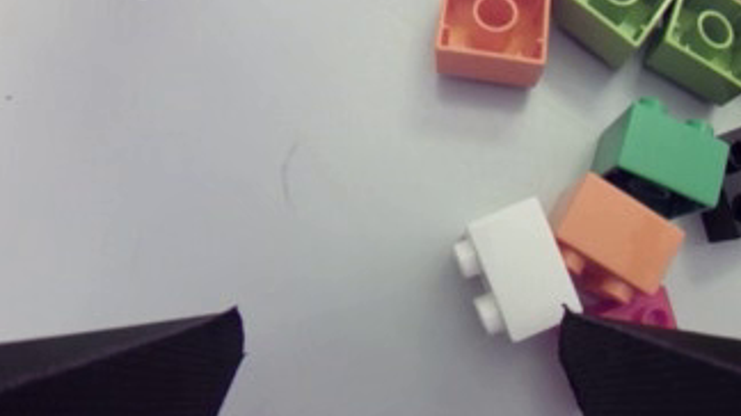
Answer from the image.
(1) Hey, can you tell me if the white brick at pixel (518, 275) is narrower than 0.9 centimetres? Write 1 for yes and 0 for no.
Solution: 0
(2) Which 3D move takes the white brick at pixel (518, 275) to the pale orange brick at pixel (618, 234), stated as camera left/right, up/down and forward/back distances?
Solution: 2.6 centimetres to the right / 1.0 centimetres up / 0.1 centimetres back
